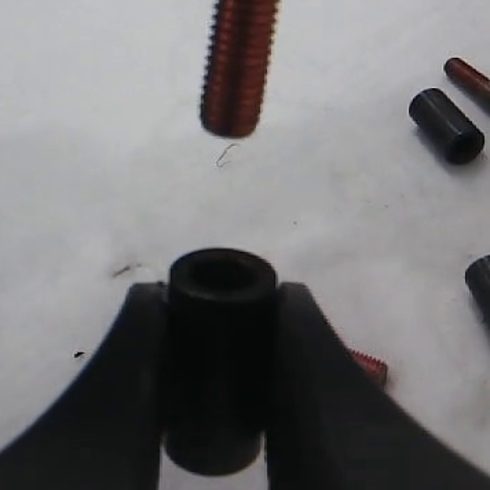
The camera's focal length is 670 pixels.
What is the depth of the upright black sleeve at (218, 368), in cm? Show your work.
True size ≈ 3.5 cm
Edge pixels: (214, 476), (224, 247)
Size in pixels = √((224 − 214)² + (476 − 247)²) = 229 px
Depth = focal length × true size / size in pixels = 670 × 3.5 / 229 = 10.2 cm
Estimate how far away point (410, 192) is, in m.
0.285
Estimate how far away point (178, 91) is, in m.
0.382
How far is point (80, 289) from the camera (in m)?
0.300
